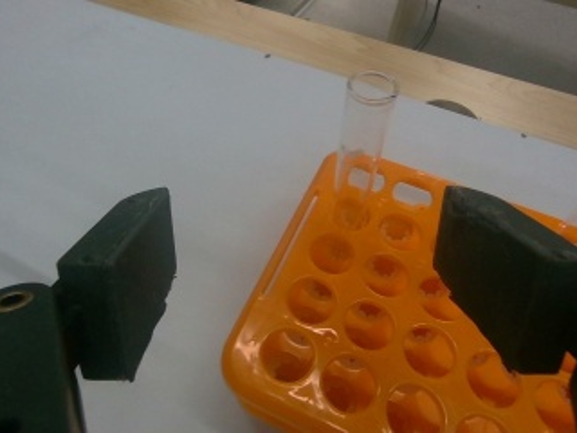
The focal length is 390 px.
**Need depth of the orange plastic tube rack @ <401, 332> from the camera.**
14.2 cm

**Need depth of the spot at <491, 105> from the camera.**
33.3 cm

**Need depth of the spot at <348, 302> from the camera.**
14.8 cm

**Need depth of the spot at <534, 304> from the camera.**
7.3 cm

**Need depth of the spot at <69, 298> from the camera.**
6.8 cm

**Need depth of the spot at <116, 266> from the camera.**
6.8 cm

